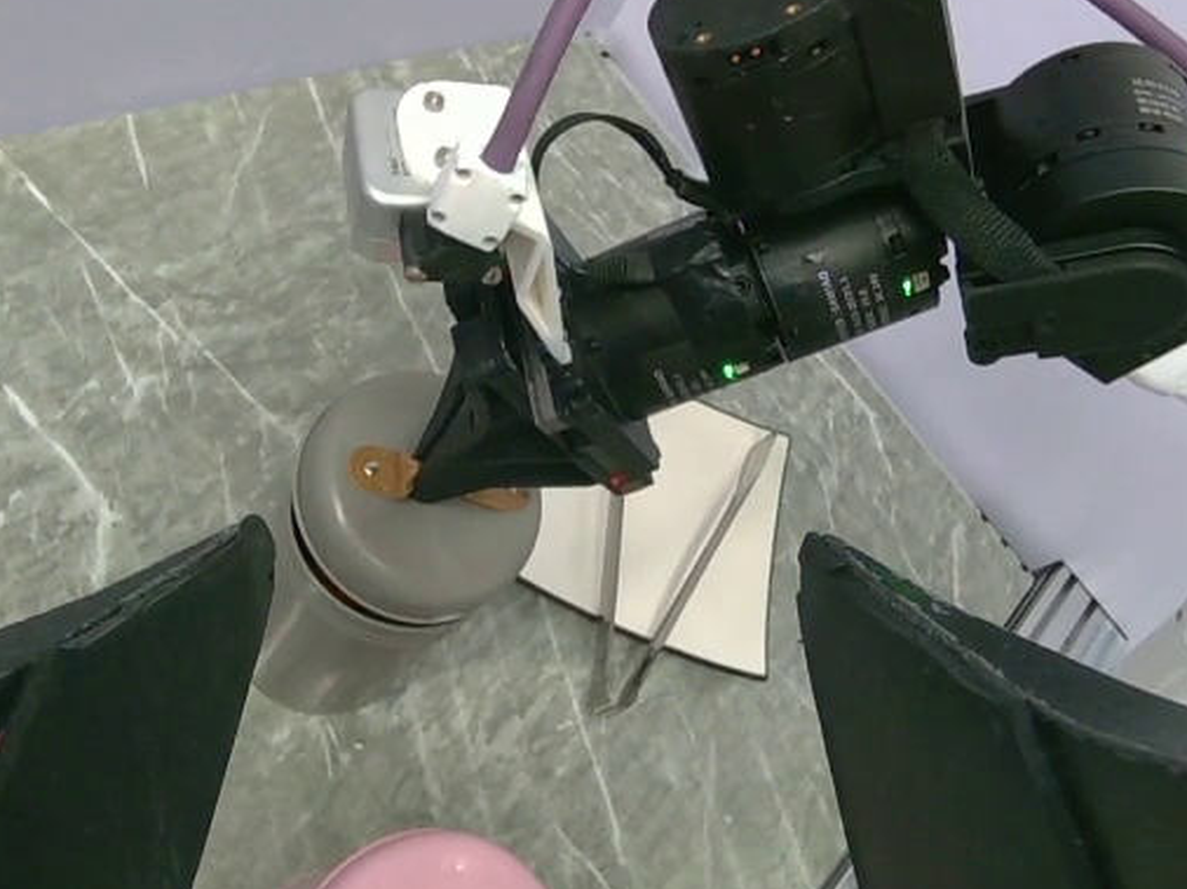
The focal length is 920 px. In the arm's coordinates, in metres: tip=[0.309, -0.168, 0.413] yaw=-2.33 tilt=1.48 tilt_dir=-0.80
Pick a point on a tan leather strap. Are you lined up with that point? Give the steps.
Tan leather strap: pixel (381, 470)
Spot straight below the gripper: (214, 872)
Gap right in the picture ≈ 0.011 m
Gap up in the picture ≈ 0.123 m
Picture right, in the arm's axes = (cos(yaw), sin(yaw)) = (cos(-2.33), sin(-2.33)) = (-0.688, -0.725)
Picture up, in the arm's axes = (-sin(yaw), cos(yaw)) = (0.725, -0.688)
Move = gap right * picture right + gap up * picture up = 0.011 * (-0.688, -0.725) + 0.123 * (0.725, -0.688) = (0.082, -0.093) m
New position = tip + move = (0.309, -0.168) + (0.082, -0.093) = (0.391, -0.261) m
Distance to move = sqrt(0.082^2 + (-0.093)^2) = 0.124 m
Lined up (within 0.02 m)? 0.124 >= 0.02, so no
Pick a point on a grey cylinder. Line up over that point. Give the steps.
Grey cylinder: pixel (381, 575)
Spot straight below the gripper: (214, 872)
Gap right in the picture ≈ 0.021 m
Gap up in the picture ≈ 0.086 m
Picture right, in the arm's axes = (cos(yaw), sin(yaw)) = (cos(-2.33), sin(-2.33)) = (-0.688, -0.725)
Picture up, in the arm's axes = (-sin(yaw), cos(yaw)) = (0.725, -0.688)
Move = gap right * picture right + gap up * picture up = 0.021 * (-0.688, -0.725) + 0.086 * (0.725, -0.688) = (0.048, -0.074) m
New position = tip + move = (0.309, -0.168) + (0.048, -0.074) = (0.357, -0.242) m
Distance to move = sqrt(0.048^2 + (-0.074)^2) = 0.088 m
Already lined up (within 0.02 m)? 0.088 >= 0.02, so no
